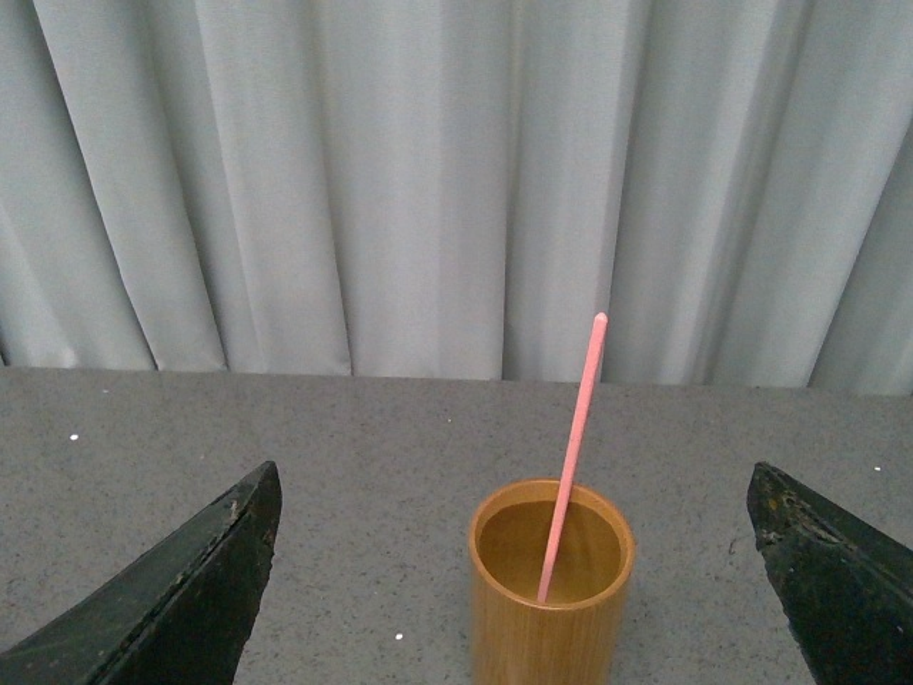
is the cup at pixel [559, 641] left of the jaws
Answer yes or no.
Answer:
No.
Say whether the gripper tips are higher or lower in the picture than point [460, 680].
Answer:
Higher.
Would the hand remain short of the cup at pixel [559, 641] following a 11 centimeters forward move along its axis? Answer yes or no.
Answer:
No.
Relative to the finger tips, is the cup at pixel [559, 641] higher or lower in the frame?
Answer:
Lower.
